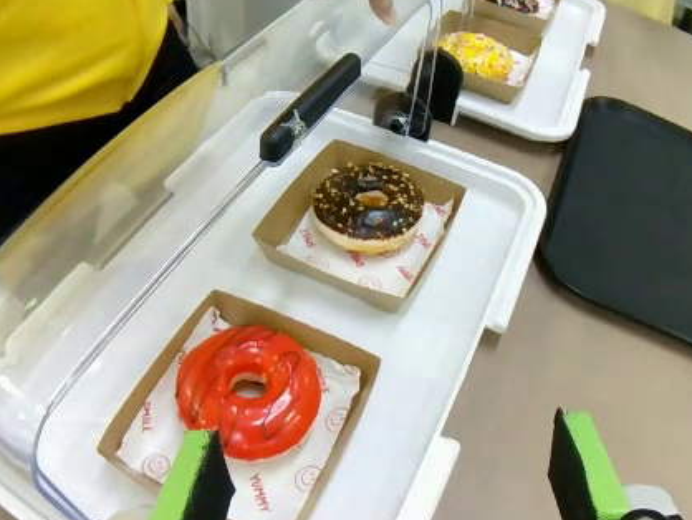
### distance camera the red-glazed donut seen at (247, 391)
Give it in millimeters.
around 375mm

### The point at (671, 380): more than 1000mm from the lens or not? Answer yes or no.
no

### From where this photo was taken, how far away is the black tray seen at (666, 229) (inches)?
around 21.6in

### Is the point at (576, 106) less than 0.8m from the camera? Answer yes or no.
yes

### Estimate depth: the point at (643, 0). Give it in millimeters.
around 1354mm

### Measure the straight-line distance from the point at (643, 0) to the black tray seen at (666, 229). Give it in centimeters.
around 113.6cm

